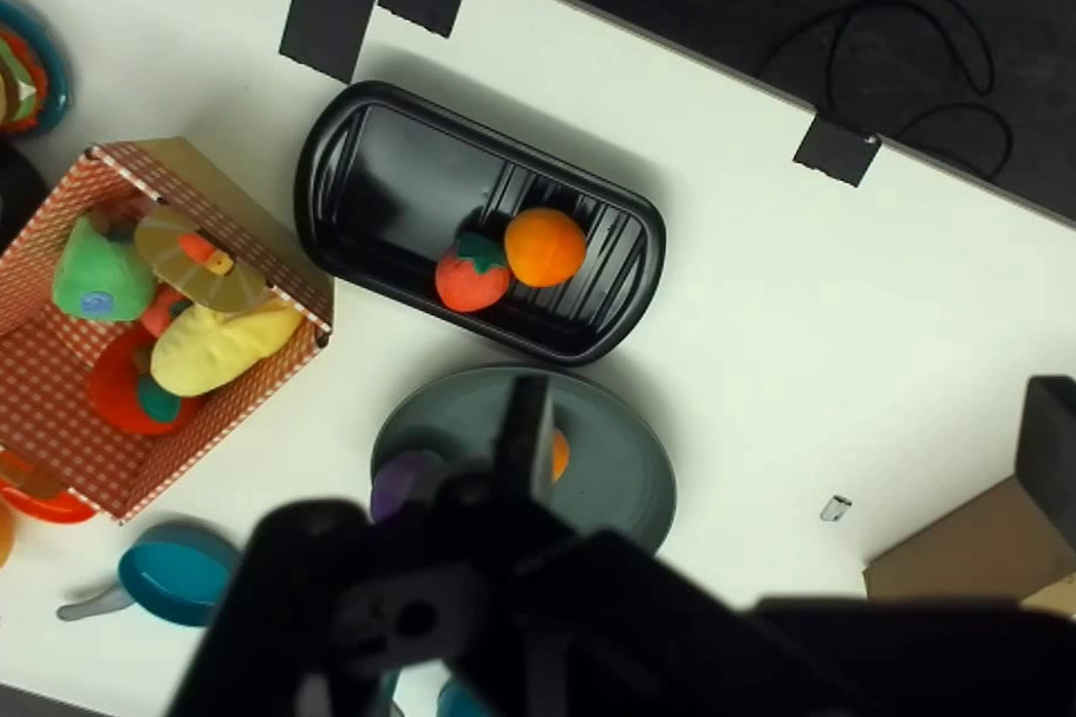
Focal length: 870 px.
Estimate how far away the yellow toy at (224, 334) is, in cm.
62.7
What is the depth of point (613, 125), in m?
0.584
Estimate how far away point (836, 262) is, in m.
0.626
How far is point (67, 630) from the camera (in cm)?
88.6
